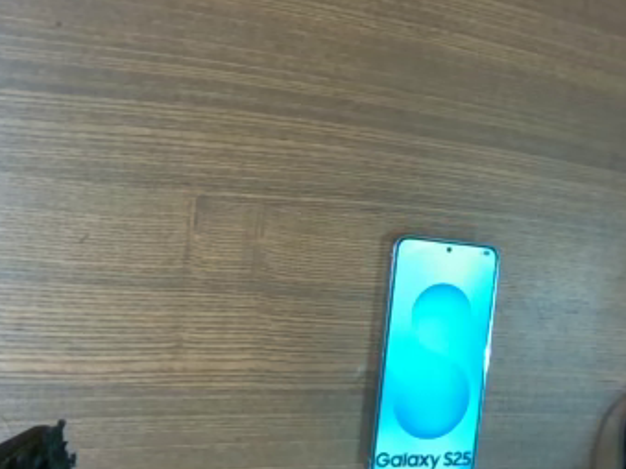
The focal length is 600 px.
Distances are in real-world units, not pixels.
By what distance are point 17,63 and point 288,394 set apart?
220mm

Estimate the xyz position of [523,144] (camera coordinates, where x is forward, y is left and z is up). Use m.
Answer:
(0.381, -0.137, 0.058)

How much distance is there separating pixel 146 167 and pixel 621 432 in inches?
14.38

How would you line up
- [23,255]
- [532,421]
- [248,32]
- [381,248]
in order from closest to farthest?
[23,255] → [248,32] → [381,248] → [532,421]

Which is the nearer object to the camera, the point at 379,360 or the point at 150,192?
the point at 150,192

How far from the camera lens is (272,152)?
0.337 m

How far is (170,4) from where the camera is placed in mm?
322

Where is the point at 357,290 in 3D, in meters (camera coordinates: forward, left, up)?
(0.352, -0.027, -0.033)

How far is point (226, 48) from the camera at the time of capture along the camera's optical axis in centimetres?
33.0

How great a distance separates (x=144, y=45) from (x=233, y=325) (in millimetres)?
155

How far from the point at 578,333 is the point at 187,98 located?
294 mm

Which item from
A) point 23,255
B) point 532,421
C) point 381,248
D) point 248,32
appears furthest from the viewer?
point 532,421

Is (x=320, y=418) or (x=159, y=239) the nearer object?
(x=159, y=239)

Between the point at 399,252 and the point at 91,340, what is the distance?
174mm

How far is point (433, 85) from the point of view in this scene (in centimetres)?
36.3

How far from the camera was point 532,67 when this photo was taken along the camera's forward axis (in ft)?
1.254

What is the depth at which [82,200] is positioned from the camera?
31.1 centimetres

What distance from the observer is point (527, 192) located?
0.382 meters

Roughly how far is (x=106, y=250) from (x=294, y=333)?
0.360 feet

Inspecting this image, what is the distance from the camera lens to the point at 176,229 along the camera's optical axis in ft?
1.062

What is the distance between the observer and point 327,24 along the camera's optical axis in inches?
13.58

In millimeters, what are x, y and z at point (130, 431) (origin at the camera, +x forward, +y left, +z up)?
(318, 95, -103)

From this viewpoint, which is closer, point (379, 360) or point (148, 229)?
point (148, 229)
